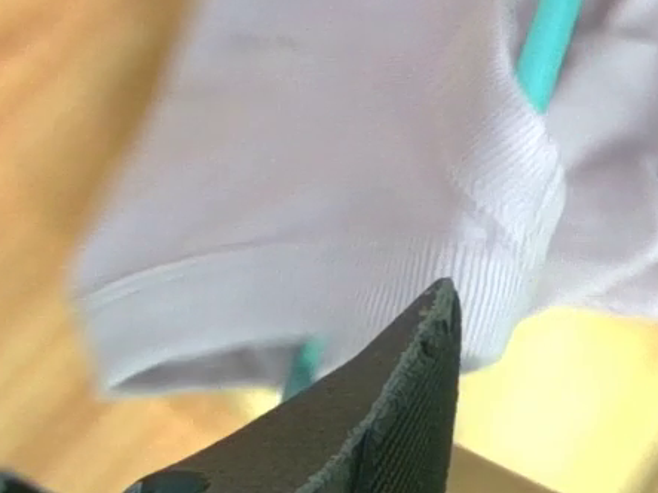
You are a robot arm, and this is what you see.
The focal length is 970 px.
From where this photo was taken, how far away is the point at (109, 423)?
35.8 centimeters

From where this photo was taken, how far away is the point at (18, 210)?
34.8 centimeters

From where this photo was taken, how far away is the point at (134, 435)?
36.1 centimeters

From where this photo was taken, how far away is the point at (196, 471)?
8.5 centimeters

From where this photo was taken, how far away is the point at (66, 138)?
35.1 centimeters

